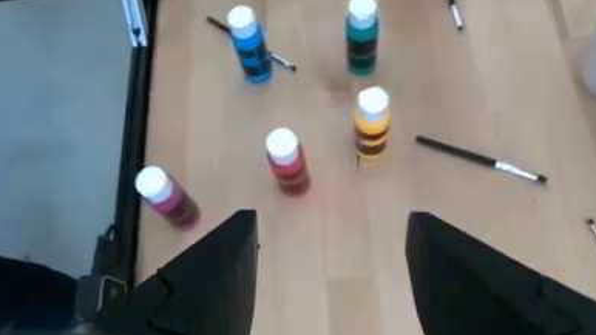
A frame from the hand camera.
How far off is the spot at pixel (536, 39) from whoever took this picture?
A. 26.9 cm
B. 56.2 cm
B

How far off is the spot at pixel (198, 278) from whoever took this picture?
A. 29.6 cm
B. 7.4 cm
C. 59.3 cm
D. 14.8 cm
B

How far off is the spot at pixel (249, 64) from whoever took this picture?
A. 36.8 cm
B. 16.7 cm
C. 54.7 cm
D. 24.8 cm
C

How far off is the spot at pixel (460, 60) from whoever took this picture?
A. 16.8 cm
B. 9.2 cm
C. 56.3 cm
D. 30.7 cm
C

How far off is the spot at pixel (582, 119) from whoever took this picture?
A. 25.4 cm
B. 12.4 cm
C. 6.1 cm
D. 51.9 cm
D

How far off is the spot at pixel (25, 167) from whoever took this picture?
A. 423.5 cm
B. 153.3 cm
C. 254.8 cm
B

